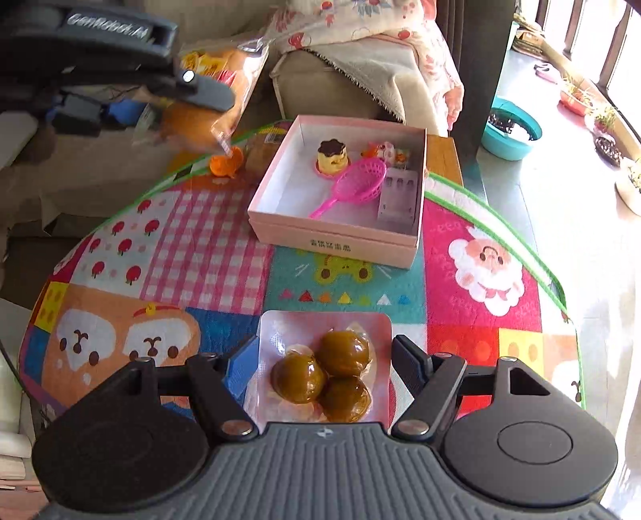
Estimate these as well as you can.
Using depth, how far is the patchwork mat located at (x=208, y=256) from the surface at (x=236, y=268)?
approximately 5.0cm

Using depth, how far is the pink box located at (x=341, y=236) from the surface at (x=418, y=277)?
approximately 10.7cm

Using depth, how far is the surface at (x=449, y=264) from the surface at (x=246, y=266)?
approximately 25.7cm

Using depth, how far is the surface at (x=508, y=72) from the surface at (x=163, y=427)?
approximately 255.8cm

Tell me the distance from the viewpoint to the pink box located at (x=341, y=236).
approximately 32.5cm

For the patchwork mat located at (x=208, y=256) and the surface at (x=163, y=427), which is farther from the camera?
the patchwork mat located at (x=208, y=256)

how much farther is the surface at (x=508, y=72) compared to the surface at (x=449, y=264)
approximately 120.6cm

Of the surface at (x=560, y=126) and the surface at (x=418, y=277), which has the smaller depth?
the surface at (x=418, y=277)

